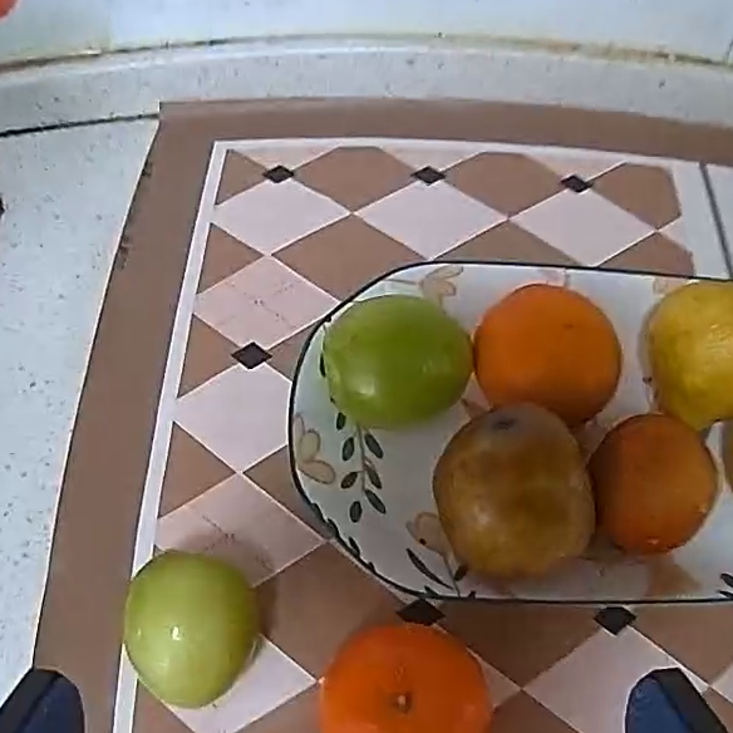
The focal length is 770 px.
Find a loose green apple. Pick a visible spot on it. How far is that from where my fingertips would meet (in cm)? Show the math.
Where the fingertips would meet: at (350, 663), depth ≈ 13.1 cm
Loose green apple: at (192, 628), depth ≈ 27.0 cm
Ahead = object depth − fingertip depth = 27.0 − 13.1 = 13.9 cm
Right of the fingertips ≈ -5.7 cm
Down from the fingertips ≈ 2.5 cm
Total distance = √(ahead² + right² + down²) = √(13.9² + (-5.7)² + 2.5²) = 15.2 cm
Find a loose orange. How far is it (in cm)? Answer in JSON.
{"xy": [406, 706], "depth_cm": 25.5}
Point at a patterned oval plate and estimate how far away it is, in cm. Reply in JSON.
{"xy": [334, 477], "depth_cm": 31.8}
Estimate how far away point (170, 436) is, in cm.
35.0
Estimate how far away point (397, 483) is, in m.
0.327
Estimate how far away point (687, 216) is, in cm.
38.8
